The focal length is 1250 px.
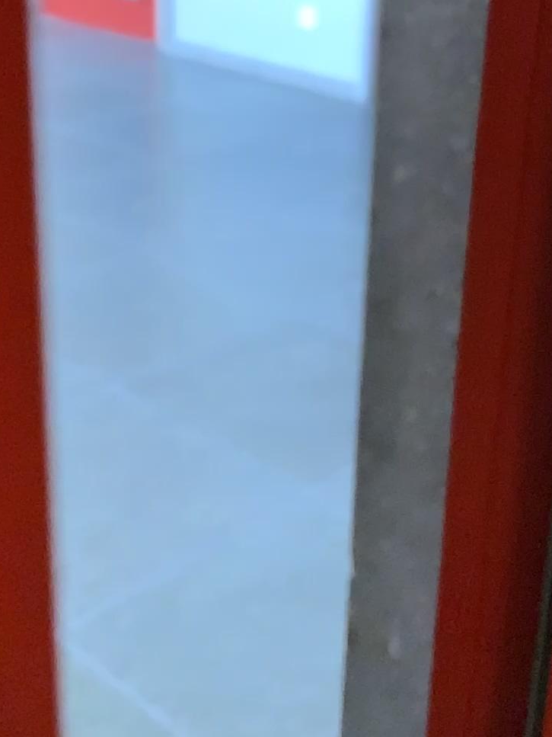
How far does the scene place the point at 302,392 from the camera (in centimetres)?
322

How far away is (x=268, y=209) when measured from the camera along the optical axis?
4446 millimetres

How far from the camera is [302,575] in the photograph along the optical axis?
2.53 m

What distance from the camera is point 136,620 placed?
2374 millimetres

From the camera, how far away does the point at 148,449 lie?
2939mm

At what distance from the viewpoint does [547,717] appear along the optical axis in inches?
11.7

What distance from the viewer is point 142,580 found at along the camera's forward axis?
2.49 meters

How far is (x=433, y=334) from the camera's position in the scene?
0.45 metres

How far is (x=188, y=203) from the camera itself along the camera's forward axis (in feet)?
15.0

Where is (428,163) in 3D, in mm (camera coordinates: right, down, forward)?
(52, -70, 425)
